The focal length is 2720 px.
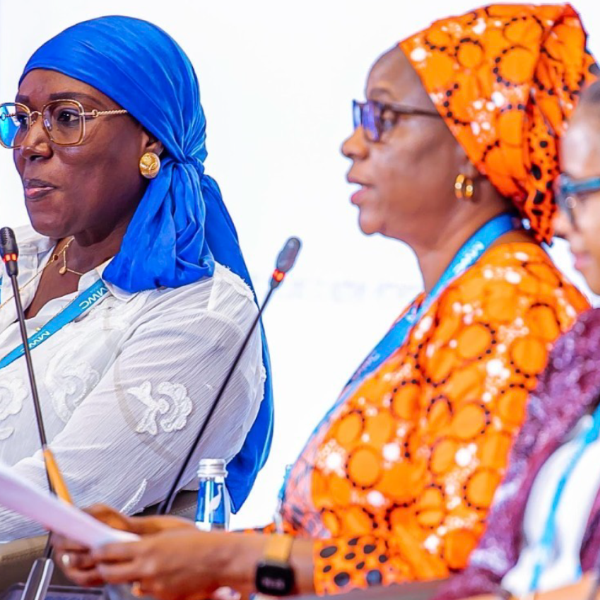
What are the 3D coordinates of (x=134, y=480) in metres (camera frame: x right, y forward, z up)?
(-0.33, 5.44, -0.36)

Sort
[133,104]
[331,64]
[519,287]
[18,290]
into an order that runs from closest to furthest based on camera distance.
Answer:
1. [519,287]
2. [18,290]
3. [133,104]
4. [331,64]

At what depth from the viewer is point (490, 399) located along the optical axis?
3.75m

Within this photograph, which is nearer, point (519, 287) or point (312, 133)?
point (519, 287)

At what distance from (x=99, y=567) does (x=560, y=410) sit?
0.77m

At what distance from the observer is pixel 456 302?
3.99 metres

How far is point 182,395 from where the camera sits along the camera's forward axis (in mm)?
5498

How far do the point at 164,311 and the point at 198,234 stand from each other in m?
0.32

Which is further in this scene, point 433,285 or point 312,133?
point 312,133

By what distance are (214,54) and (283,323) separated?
3.07ft

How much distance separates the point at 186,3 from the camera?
8.66 m

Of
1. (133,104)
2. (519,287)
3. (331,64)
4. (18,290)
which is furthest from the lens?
(331,64)

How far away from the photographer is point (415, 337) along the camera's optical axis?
409cm

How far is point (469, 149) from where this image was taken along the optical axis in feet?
13.7

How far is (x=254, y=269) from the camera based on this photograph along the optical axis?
332 inches

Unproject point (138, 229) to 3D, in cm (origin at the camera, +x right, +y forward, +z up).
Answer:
(-35, 586, 15)

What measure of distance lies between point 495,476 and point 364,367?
0.74 meters

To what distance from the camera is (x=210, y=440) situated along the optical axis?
572 cm

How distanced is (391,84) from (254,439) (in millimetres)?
2036

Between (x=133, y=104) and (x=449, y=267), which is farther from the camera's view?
(x=133, y=104)

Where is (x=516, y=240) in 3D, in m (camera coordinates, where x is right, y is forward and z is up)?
(0.34, 4.20, 0.09)

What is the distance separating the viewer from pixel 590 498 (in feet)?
10.9

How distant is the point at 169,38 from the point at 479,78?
2.08 m
